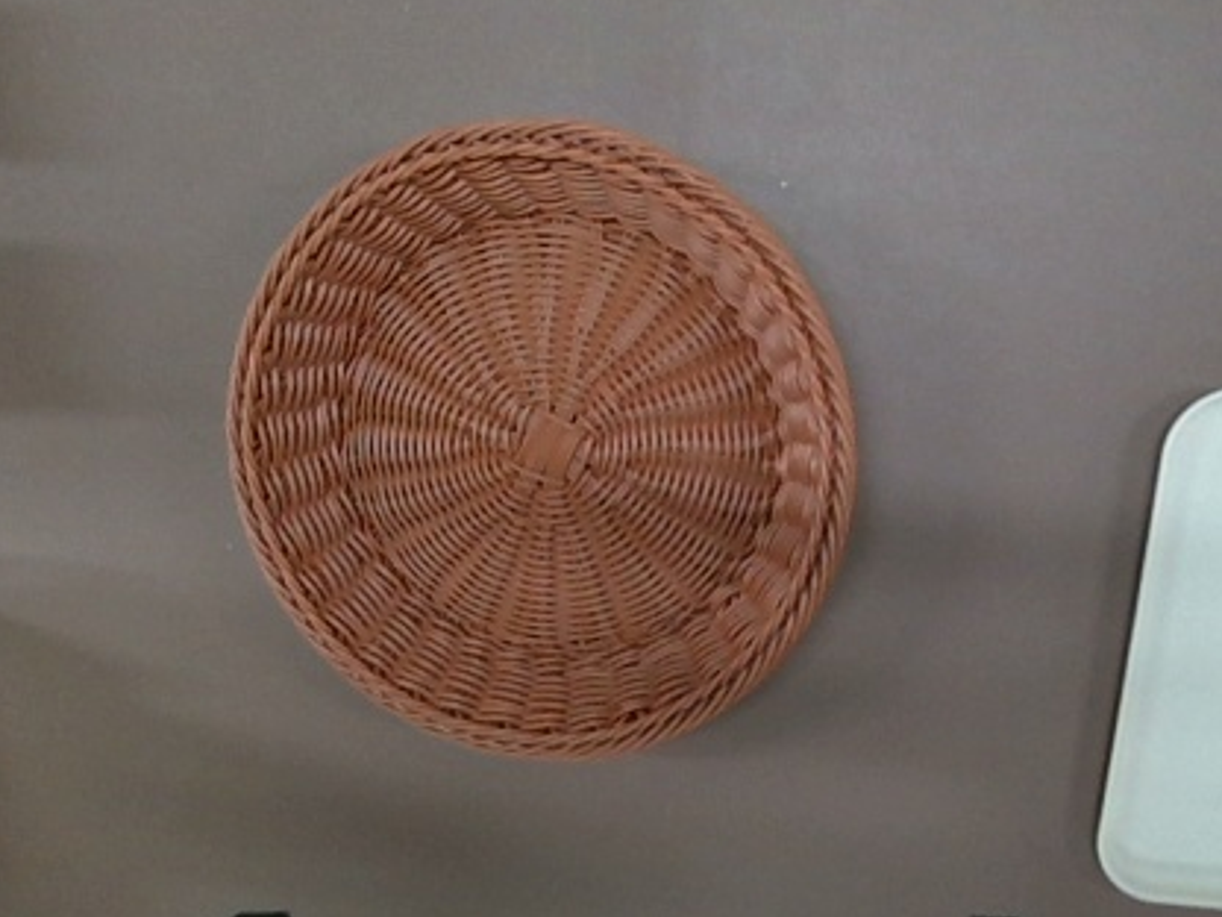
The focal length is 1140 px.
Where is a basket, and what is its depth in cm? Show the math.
Position in the image: (544, 418)
Endpoints: (541, 124), (541, 753)
Apparent span = 753 - 124 = 629 px
Actual span: about 28.7 cm
Distance = focal length * actual span / apparent span = 1140 * 28.7 / 629 = 52.0 cm
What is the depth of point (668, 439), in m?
0.550
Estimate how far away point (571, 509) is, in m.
0.564
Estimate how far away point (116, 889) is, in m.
0.661
